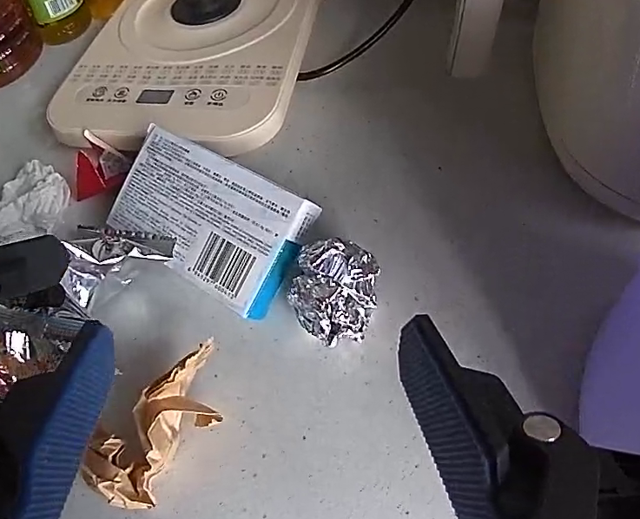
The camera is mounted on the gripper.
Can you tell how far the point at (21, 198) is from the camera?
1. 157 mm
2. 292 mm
2
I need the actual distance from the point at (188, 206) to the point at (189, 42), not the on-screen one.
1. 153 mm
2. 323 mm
1
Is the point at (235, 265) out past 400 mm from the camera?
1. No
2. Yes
1
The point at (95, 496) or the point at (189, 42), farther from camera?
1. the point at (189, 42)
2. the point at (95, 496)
1
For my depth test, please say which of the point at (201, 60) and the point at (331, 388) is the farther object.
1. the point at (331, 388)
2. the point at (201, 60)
2
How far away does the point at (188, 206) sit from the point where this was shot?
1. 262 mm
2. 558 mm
1
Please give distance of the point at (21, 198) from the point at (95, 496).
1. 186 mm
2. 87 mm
1
